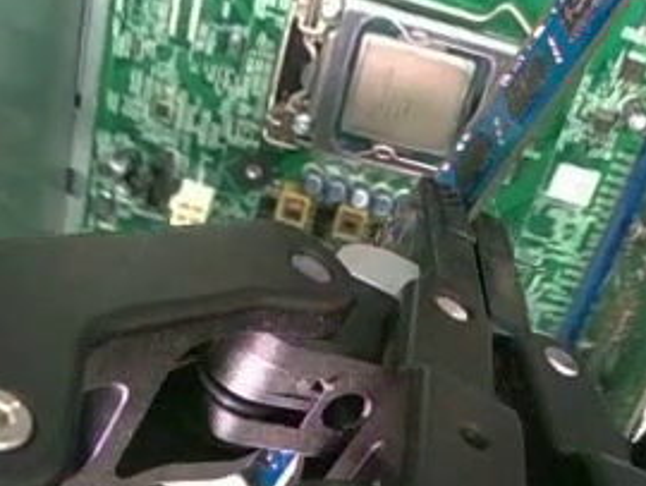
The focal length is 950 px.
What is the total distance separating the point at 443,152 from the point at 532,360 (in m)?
0.158

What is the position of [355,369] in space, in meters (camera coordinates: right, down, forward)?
(0.004, 0.016, 0.117)

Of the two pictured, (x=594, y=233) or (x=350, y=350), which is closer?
(x=350, y=350)

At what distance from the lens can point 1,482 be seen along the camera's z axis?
0.069 m

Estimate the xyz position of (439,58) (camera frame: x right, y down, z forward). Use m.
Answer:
(0.033, -0.051, 0.268)

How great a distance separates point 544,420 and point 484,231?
0.181ft

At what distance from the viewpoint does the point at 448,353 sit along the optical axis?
0.121m

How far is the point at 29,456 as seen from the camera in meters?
0.072

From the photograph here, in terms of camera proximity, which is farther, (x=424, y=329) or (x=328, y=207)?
(x=328, y=207)

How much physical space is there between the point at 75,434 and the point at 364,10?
0.205 m

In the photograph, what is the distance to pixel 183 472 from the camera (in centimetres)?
11.1

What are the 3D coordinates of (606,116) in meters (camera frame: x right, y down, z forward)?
(0.082, -0.037, 0.274)

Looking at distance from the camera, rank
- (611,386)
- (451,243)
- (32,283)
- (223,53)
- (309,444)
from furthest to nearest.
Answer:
(223,53) → (611,386) → (451,243) → (309,444) → (32,283)

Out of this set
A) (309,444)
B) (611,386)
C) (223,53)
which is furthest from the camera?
(223,53)

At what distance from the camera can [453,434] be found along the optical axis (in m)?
0.093

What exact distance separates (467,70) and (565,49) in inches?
3.89

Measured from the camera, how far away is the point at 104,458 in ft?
0.322

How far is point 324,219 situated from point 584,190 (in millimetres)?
81

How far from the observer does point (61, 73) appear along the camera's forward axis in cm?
27.8

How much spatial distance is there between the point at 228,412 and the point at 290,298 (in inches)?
0.62

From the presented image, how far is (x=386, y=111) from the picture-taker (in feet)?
0.907

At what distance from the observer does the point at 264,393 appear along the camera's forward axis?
114mm

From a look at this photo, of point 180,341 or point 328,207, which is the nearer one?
point 180,341
